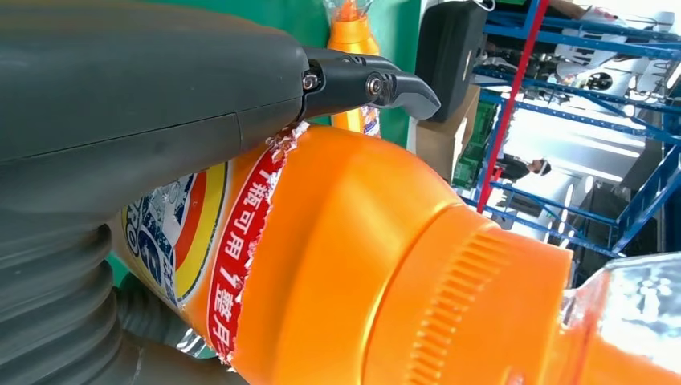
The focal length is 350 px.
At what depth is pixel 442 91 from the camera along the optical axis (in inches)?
28.51
